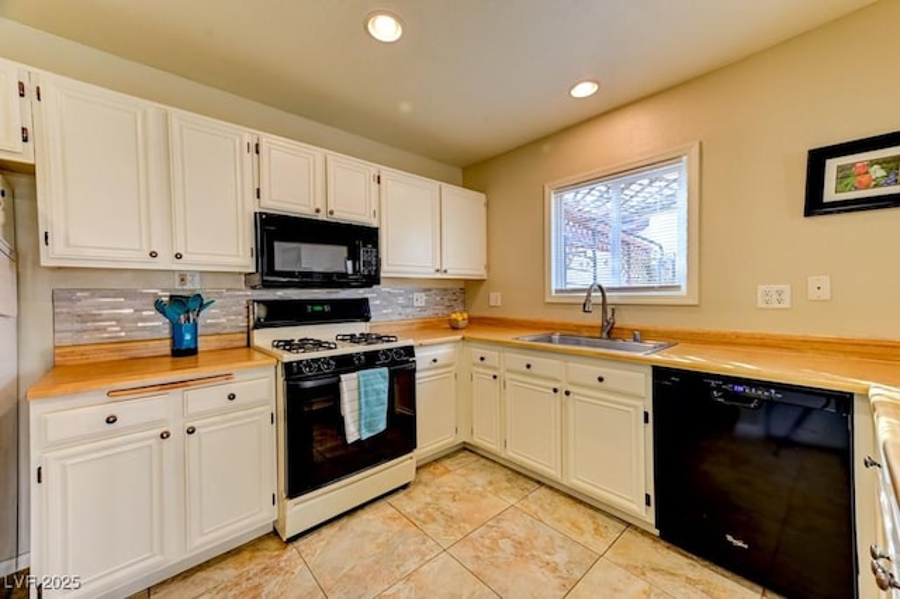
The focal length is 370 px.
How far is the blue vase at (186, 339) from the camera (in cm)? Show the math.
Opposite edges: (184, 322), (184, 356)
Real size ≈ 18.2 cm
Size in the image = 356 - 322 = 34 px
Depth = focal length * real size / size in the image = 370 * 18.2 / 34 = 198.1 cm
